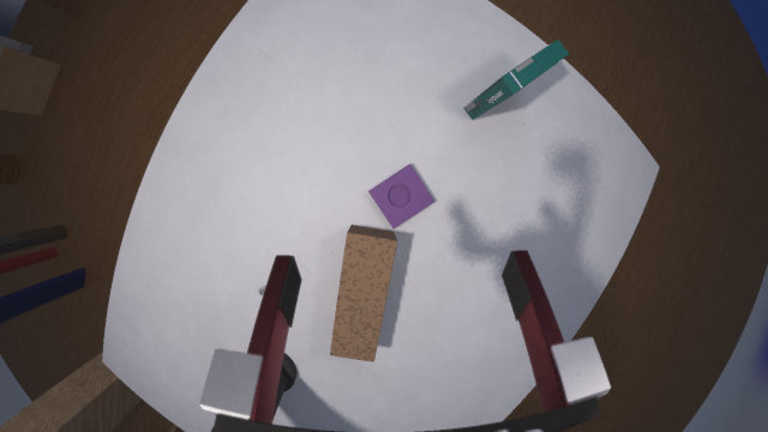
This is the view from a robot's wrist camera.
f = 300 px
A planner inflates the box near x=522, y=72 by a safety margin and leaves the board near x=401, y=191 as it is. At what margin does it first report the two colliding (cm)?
About 11.8 cm.
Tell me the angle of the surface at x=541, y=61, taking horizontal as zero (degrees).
About 0 degrees.
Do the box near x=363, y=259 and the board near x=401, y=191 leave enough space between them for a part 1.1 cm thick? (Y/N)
N.
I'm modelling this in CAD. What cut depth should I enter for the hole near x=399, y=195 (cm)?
About 0.6 cm.
